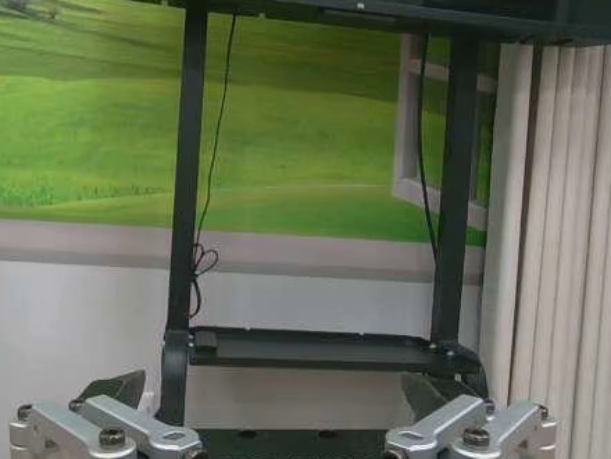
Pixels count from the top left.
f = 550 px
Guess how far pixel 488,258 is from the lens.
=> 117.0 centimeters.
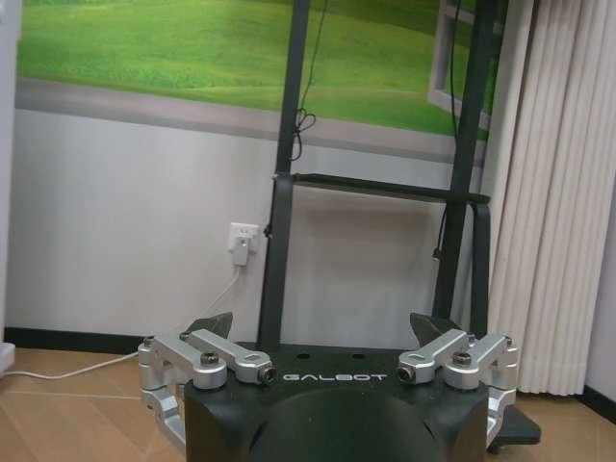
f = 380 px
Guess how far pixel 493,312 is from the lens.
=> 110.7 centimeters.
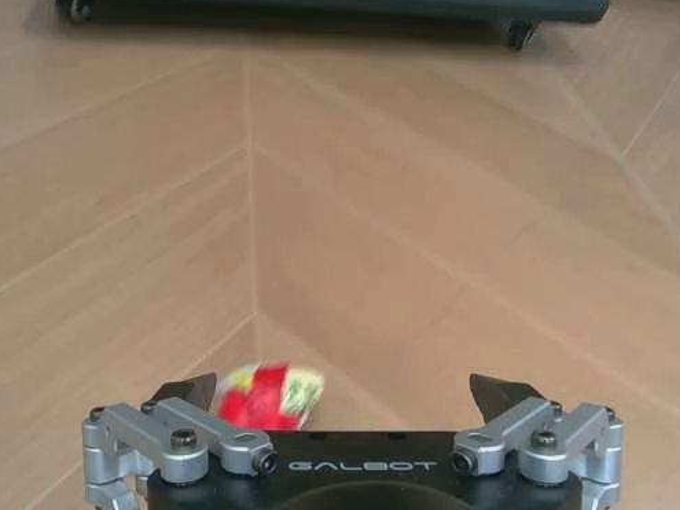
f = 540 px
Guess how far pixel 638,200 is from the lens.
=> 53.3 centimeters.
